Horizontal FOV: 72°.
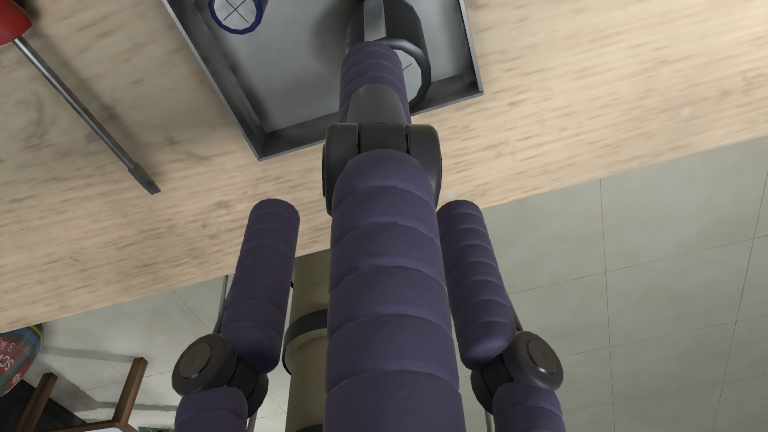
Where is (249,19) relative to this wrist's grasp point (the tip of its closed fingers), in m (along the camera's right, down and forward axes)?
(-0.042, -0.062, 0.047)

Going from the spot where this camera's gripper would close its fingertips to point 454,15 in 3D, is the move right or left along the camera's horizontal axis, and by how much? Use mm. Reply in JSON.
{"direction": "right", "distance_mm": 32}

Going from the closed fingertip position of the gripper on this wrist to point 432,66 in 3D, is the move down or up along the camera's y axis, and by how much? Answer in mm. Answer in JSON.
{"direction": "up", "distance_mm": 60}

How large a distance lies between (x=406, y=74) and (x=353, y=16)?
4.0 centimetres

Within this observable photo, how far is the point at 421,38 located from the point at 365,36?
0.023 metres

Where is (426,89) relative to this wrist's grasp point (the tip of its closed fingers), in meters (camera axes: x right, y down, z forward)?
(0.018, -0.041, 0.054)

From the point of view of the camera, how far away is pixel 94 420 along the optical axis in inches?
78.26

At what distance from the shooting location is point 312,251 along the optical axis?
29.8 cm

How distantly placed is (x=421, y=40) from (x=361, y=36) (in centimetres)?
2.2

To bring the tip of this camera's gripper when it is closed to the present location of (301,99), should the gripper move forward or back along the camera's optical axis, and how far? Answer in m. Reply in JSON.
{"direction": "forward", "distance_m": 0.101}

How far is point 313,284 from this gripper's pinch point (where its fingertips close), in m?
0.613

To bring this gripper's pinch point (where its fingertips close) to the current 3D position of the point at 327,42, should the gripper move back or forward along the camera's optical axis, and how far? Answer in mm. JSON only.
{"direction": "forward", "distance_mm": 84}

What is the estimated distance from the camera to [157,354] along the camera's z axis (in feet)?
5.645

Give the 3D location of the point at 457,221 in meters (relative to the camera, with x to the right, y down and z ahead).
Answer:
(0.019, 0.001, 0.139)

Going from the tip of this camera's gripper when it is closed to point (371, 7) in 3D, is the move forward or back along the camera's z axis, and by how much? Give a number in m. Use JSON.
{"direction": "forward", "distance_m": 0.063}

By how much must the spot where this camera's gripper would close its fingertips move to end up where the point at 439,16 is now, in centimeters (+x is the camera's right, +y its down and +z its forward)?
(2.6, -7.6, 7.9)

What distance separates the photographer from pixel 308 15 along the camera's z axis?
0.207 metres

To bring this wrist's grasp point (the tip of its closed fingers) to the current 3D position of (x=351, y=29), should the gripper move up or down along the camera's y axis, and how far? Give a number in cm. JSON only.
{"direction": "up", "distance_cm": 6.5}

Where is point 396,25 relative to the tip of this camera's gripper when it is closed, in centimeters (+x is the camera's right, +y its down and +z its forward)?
(0.8, -6.1, 4.9)

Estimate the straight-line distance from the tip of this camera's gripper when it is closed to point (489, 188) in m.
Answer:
0.153
